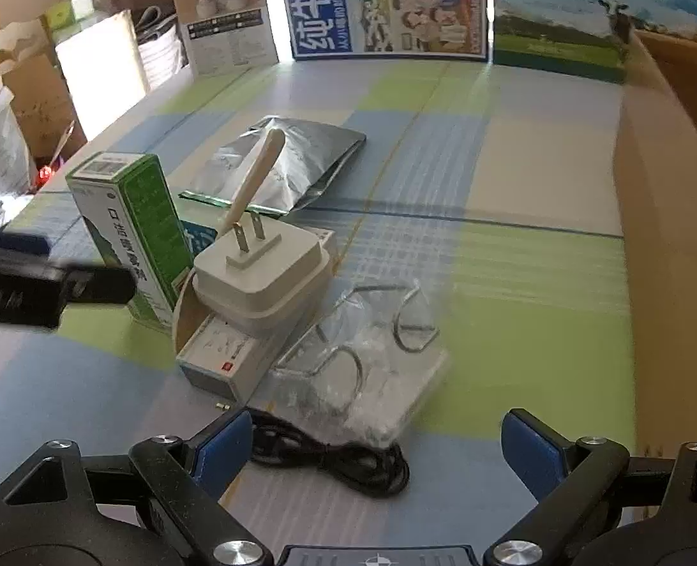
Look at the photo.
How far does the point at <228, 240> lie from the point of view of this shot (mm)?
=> 257 millimeters
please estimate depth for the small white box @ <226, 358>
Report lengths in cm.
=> 23.1 centimeters
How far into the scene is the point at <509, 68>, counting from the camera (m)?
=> 0.530 meters
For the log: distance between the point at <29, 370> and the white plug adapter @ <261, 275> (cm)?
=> 19.5 centimeters
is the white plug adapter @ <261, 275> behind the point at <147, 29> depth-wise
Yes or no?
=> no
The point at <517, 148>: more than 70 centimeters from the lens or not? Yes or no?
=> no
